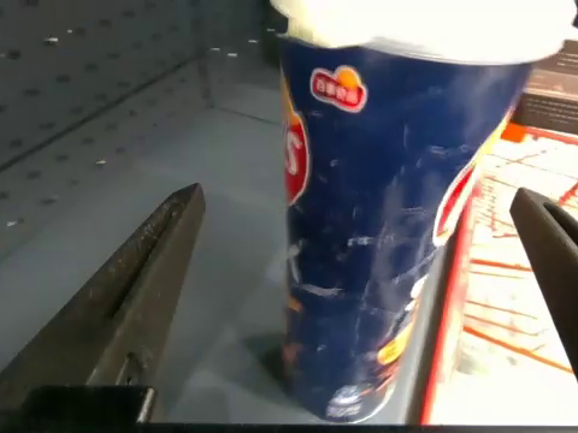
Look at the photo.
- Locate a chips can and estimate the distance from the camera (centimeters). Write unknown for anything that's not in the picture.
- column 388, row 217, 10.6 centimetres
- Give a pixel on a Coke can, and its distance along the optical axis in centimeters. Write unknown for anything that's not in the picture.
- unknown
